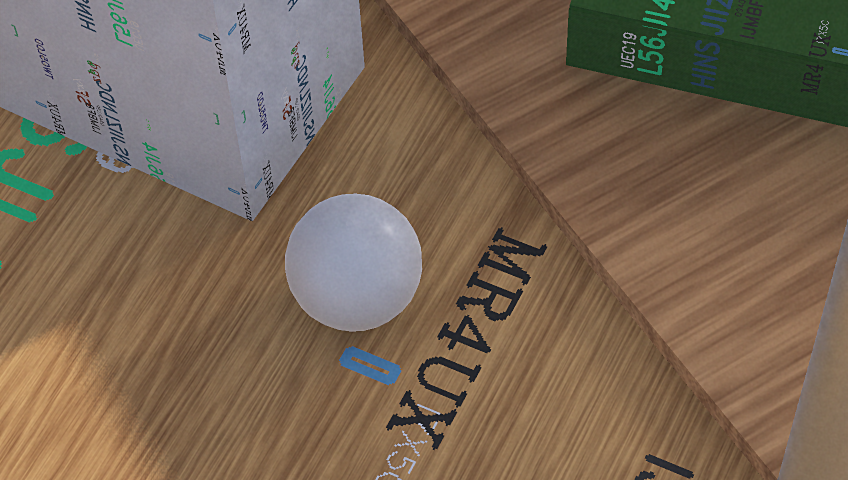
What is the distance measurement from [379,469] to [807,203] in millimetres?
154

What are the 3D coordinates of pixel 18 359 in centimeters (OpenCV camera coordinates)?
(-11.9, 3.5, 56.4)

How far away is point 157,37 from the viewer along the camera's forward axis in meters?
0.533

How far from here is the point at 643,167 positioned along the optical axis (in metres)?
0.588

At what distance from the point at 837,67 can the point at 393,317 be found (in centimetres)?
15.3

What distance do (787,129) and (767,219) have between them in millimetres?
35

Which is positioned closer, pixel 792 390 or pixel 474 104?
pixel 792 390

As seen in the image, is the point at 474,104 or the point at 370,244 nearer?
the point at 370,244

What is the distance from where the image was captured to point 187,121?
56.1 centimetres

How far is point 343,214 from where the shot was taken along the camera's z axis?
54.2 centimetres

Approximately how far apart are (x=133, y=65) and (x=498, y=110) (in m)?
0.118

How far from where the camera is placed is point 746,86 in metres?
0.593

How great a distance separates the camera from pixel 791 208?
57.8 centimetres

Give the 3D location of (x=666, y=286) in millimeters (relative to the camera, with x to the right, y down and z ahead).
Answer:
(71, 14, 563)

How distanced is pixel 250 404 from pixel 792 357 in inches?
6.15

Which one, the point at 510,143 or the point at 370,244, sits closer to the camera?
the point at 370,244

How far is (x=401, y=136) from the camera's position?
607 millimetres

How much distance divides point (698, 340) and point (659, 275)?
0.080 ft

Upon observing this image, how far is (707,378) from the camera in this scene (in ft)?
1.789

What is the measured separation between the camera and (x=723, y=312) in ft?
1.829

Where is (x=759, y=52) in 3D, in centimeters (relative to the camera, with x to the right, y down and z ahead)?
(10.1, -5.7, 57.8)
